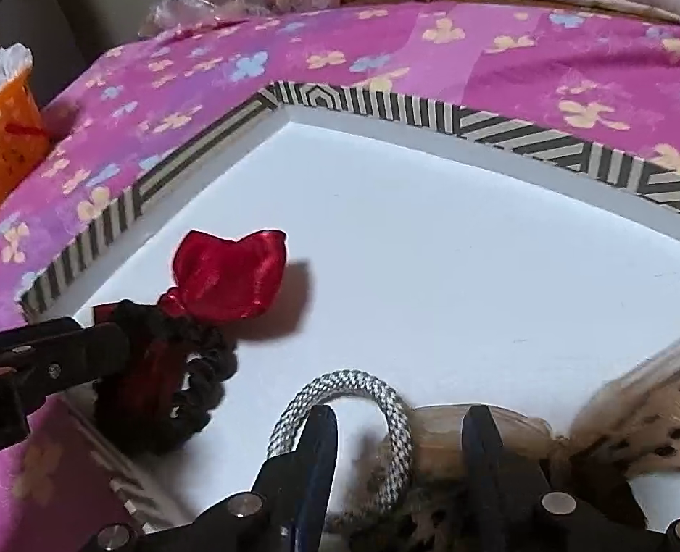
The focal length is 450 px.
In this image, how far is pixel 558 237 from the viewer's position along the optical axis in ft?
0.615

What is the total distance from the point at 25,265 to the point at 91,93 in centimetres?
37.5

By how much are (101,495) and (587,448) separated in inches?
7.49

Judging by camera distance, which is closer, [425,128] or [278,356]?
[278,356]

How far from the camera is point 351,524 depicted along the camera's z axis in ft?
0.401

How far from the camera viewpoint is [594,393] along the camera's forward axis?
0.138 meters

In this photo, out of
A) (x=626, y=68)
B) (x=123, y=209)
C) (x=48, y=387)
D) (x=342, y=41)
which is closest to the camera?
(x=48, y=387)

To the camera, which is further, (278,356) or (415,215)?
(415,215)

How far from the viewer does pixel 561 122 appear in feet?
0.835

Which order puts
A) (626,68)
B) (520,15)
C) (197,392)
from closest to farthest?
(197,392)
(626,68)
(520,15)

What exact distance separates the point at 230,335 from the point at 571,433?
14.7 cm

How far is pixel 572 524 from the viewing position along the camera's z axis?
6.1cm

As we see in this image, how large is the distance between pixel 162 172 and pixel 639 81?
1.169ft

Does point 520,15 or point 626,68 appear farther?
point 520,15

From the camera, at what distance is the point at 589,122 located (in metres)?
0.250

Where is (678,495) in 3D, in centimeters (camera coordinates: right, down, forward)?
(11.1, 7.2, 10.3)

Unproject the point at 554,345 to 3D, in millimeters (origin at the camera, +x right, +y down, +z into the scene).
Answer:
(81, 26, 155)

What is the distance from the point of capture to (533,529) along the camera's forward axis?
65mm

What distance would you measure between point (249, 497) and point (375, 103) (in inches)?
9.02

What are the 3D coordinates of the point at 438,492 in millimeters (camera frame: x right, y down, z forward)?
(28, 63, 117)

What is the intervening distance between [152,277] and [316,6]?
23.02 inches

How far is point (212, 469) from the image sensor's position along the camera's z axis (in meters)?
0.156

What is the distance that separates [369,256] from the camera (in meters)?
0.209
